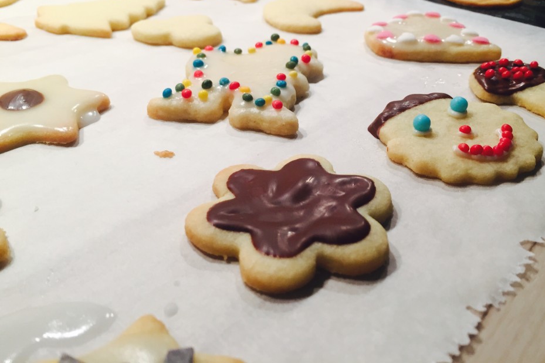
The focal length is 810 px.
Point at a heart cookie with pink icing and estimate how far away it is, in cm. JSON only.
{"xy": [428, 40], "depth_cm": 33.5}
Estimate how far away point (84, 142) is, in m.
0.27
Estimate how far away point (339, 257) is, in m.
0.22
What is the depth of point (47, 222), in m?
0.24
